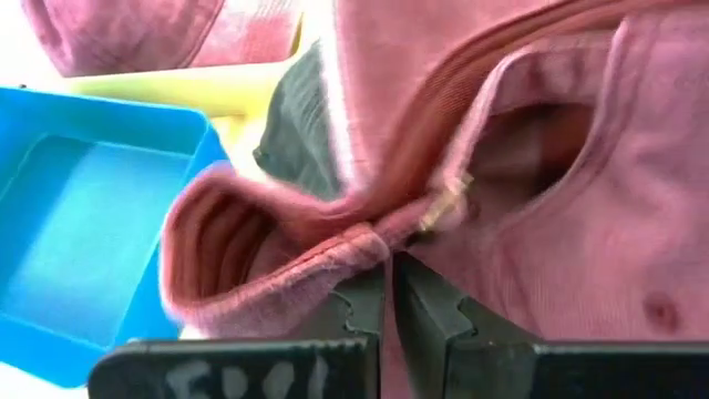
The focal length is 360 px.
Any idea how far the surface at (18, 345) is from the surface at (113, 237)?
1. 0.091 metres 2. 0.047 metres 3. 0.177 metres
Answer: 1. 0.091 metres
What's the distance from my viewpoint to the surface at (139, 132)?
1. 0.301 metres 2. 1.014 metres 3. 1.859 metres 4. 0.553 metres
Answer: 1. 0.301 metres
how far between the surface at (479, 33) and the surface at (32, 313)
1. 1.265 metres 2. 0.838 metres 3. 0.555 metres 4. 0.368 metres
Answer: 4. 0.368 metres
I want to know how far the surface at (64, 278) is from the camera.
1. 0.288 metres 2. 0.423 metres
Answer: 1. 0.288 metres
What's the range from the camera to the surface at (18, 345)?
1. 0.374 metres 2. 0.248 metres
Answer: 2. 0.248 metres
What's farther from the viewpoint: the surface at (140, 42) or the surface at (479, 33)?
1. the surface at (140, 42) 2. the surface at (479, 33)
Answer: 1. the surface at (140, 42)
